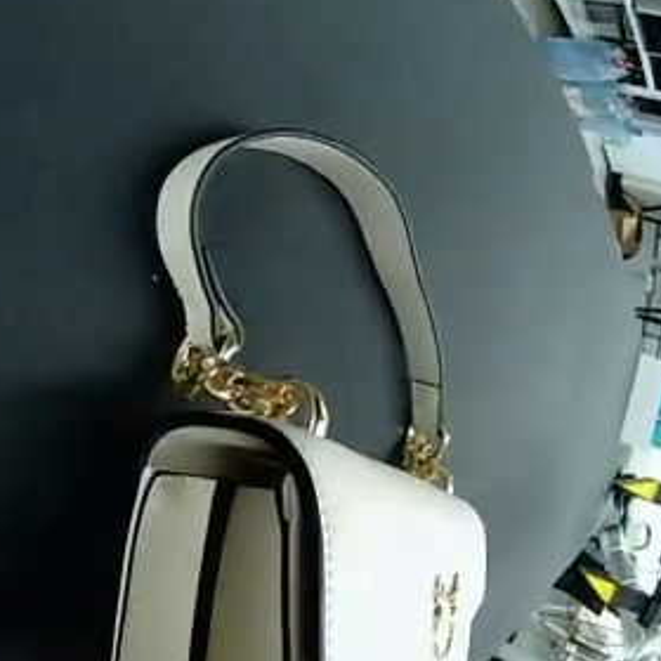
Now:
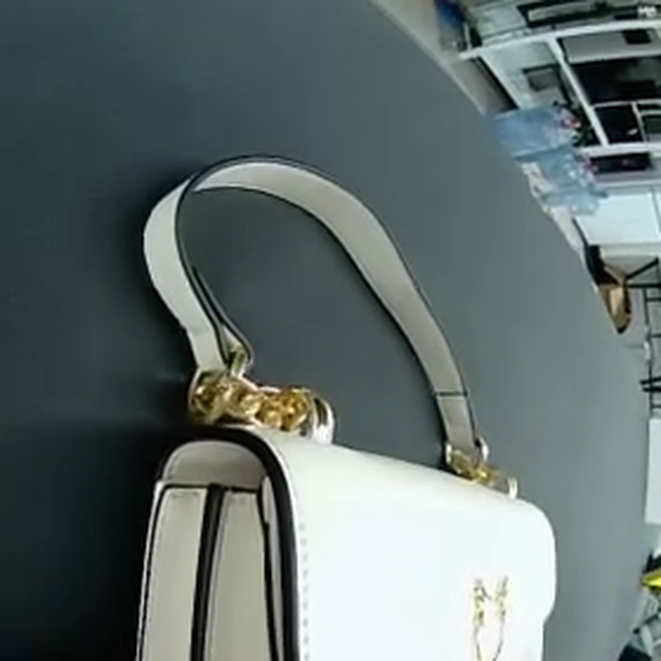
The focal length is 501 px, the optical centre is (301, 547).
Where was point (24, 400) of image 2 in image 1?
[385, 340]
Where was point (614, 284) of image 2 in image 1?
[630, 213]
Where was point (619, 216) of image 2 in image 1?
[650, 154]
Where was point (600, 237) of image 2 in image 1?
[625, 167]
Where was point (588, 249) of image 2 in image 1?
[611, 174]
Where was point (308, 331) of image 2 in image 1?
[477, 308]
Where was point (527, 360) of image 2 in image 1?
[565, 316]
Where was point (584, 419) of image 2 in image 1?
[590, 355]
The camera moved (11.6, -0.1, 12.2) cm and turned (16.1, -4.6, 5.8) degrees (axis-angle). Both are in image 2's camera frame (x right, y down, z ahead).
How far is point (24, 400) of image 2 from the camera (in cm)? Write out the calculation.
Match in image 1: (385, 340)
Lens distortion: too large to triangulate
Depth by eye ≈ 10.4 cm
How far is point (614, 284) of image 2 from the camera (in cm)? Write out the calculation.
Match in image 1: (630, 213)
Lens distortion: too large to triangulate
Depth by eye ≈ 366.3 cm
